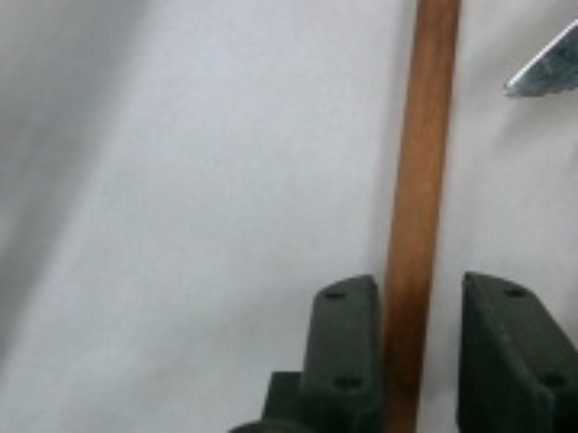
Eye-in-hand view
What's the distance from my viewpoint to the surface at (17, 127) (mm)?

around 121 mm

Tell me the distance from the viewpoint to the surface at (37, 211). Answer in mm.

around 120 mm

Give the 3D distance separating the surface at (398, 231) and the surface at (37, 211). Answer in mm.

around 59 mm

How far does the camera sit from the surface at (17, 147) (mm)?

around 121 mm

Give the depth of the surface at (518, 43) relative to the camera. Answer in mm.

around 117 mm

What's the range from the camera to the surface at (398, 231) (mm)?

around 115 mm

What distance separates the surface at (143, 263) from the camera (mm)?

around 118 mm

